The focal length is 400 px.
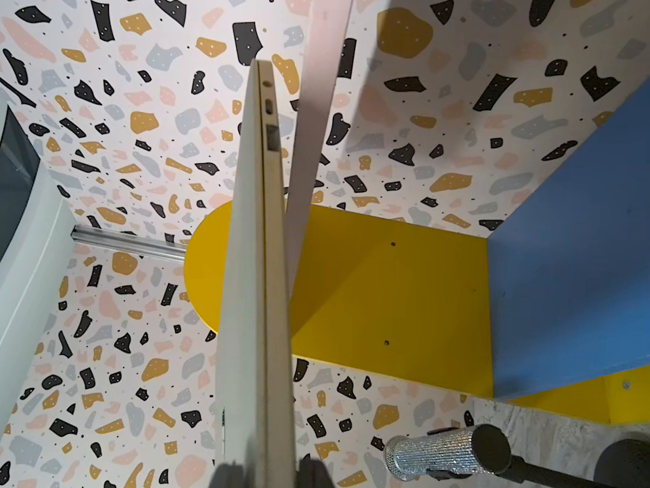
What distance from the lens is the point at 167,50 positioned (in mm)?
521

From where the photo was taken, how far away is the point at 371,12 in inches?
18.19

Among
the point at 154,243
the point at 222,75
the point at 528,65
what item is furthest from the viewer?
the point at 154,243

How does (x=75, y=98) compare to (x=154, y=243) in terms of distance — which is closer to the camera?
(x=75, y=98)

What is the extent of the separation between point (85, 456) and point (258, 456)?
898 mm

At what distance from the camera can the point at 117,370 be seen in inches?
32.63

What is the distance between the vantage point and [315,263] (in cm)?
53.8

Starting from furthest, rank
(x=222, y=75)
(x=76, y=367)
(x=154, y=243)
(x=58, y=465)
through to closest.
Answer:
(x=154, y=243) → (x=76, y=367) → (x=58, y=465) → (x=222, y=75)

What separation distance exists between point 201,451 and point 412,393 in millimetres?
458

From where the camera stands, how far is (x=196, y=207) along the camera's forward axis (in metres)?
0.800

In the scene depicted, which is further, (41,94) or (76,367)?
(76,367)

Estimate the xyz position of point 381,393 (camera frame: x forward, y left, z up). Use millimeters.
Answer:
(889, -115, -300)

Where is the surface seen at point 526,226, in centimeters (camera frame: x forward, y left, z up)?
(50.2, -22.7, 1.8)

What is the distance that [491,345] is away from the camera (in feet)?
1.720

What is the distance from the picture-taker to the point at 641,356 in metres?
0.321

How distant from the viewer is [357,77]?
532 mm

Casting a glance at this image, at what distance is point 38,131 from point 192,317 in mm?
464

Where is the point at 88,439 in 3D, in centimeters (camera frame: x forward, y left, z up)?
(76.7, 48.6, -37.4)

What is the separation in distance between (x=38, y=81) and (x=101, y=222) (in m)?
0.370

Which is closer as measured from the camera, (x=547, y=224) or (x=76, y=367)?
(x=547, y=224)

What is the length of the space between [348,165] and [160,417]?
1.998ft

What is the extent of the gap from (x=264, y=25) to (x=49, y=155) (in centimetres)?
52.8

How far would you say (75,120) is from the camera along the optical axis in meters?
0.645
